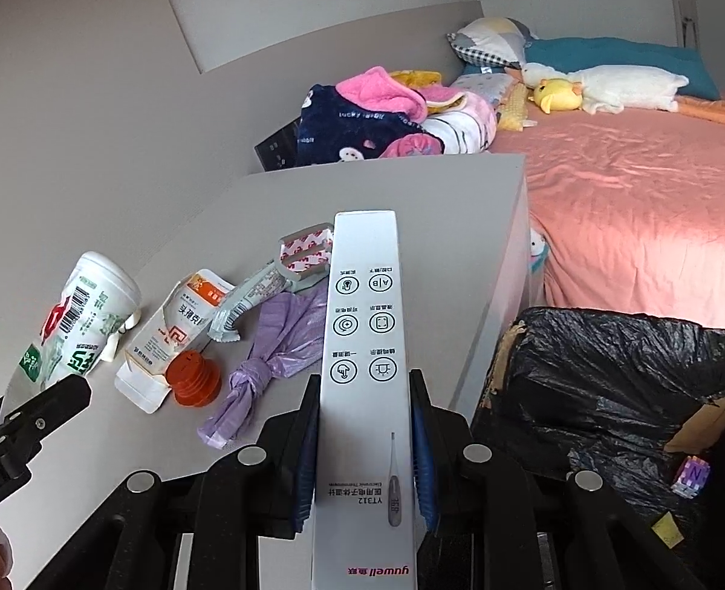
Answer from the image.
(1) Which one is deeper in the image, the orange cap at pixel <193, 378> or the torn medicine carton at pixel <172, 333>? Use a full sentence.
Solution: Comparing the torn medicine carton at pixel <172, 333> with the orange cap at pixel <193, 378>, the object at greater depth is the torn medicine carton.
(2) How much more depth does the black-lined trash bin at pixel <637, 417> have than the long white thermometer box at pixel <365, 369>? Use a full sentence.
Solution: In this image, the black-lined trash bin at pixel <637, 417> is behind the long white thermometer box at pixel <365, 369> by roughly 8.8 inches.
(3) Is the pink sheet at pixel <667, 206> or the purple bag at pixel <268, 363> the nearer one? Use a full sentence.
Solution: For the pink sheet at pixel <667, 206> versus the purple bag at pixel <268, 363>, closer to the camera is the purple bag.
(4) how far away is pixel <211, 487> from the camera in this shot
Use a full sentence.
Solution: The distance from the camera to pixel <211, 487> is 2.5 inches.
